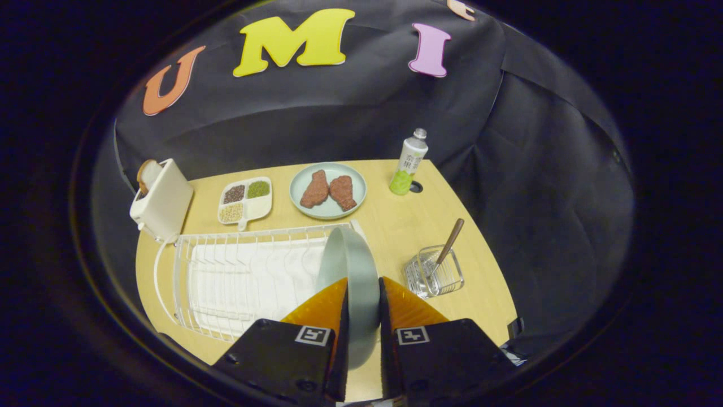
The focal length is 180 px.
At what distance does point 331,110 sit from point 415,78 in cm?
31.9

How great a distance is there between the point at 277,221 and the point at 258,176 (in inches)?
9.35

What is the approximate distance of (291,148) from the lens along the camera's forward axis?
57.3 cm

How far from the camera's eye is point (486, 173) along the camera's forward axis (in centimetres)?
75.1

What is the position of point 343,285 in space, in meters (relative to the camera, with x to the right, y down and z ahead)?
(-0.017, 0.068, 0.126)

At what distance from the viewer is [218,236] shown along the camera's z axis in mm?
284

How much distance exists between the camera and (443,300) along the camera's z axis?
327mm

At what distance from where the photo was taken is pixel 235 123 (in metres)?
0.407

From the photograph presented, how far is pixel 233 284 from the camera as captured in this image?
0.266m

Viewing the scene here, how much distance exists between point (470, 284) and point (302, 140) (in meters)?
0.709

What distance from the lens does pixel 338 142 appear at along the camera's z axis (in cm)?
60.8

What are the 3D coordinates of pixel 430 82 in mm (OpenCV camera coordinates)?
(226, -513, 461)

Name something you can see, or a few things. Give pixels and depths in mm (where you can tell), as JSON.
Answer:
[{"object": "green-and-white bottle", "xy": [408, 163], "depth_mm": 421}, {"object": "white toaster", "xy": [163, 199]}, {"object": "pale grey-green plate", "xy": [353, 266]}, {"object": "spoon", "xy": [448, 243]}, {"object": "wooden table", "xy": [395, 220], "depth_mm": 463}, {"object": "white wire dish rack", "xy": [237, 277]}]

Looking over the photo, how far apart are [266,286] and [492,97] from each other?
1.112 meters

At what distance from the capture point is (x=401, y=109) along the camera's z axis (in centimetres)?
54.9

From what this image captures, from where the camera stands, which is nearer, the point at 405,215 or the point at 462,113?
the point at 405,215

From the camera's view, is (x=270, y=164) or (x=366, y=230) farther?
(x=270, y=164)

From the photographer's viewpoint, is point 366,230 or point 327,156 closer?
point 366,230
